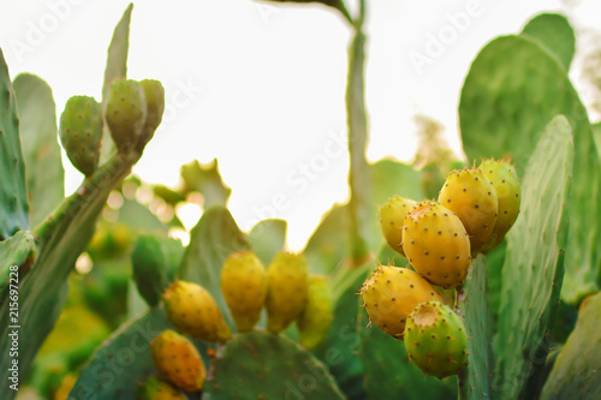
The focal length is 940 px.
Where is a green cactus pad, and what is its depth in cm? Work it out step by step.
Location: (534, 264)
Opposite edges: (512, 396), (560, 115)
Apparent size = √((560 − 512)² + (396 − 115)²) = 285 px
True size ≈ 24.5 cm
Depth = focal length × true size ÷ apparent size = 940 × 24.5 ÷ 285 = 80.8 cm
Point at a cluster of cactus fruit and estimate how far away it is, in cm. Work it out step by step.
Location: (440, 261)
Opposite edges: (409, 357), (486, 160)
Apparent size = √((486 − 409)² + (357 − 160)²) = 212 px
True size ≈ 15.8 cm
Depth = focal length × true size ÷ apparent size = 940 × 15.8 ÷ 212 = 70.1 cm
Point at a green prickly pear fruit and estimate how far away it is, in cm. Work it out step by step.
Location: (504, 197)
Opposite edges: (495, 246), (503, 160)
Apparent size = √((503 − 495)² + (246 − 160)²) = 86 px
True size ≈ 7.1 cm
Depth = focal length × true size ÷ apparent size = 940 × 7.1 ÷ 86 = 77.6 cm
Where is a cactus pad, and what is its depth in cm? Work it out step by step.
Location: (268, 371)
Opposite edges: (210, 365), (333, 380)
Apparent size = √((333 − 210)² + (380 − 365)²) = 124 px
True size ≈ 11.5 cm
Depth = focal length × true size ÷ apparent size = 940 × 11.5 ÷ 124 = 87.2 cm
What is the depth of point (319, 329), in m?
0.97
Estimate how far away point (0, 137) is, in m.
0.81
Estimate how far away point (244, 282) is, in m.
0.89
